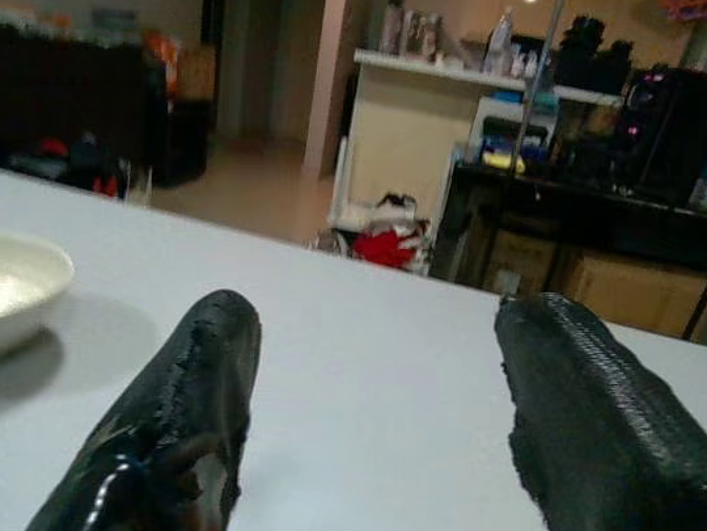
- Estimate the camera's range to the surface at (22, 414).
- 0.336 m
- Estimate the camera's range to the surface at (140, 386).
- 0.066 m
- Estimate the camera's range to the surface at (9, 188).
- 0.837 m
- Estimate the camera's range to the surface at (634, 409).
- 0.064 m
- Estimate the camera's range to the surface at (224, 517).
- 0.071 m
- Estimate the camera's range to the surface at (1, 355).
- 0.388 m
